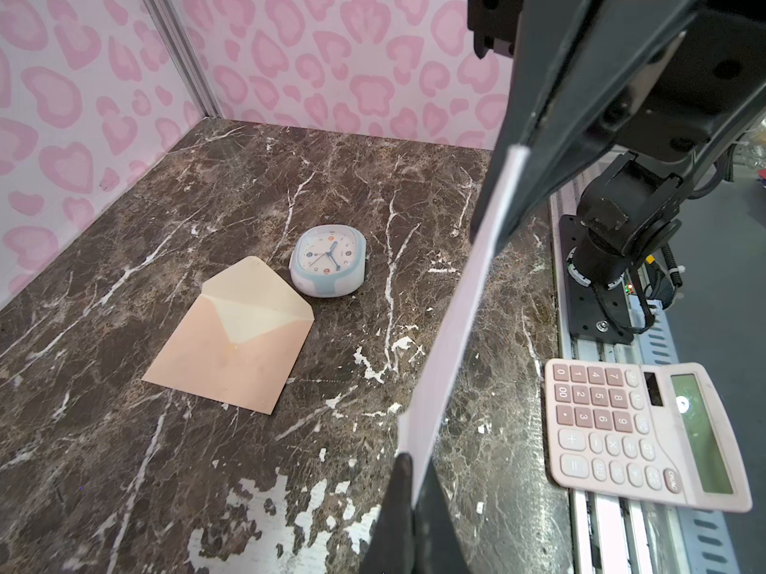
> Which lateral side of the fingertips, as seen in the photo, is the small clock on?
left
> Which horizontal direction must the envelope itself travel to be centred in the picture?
right
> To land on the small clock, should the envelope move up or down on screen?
up
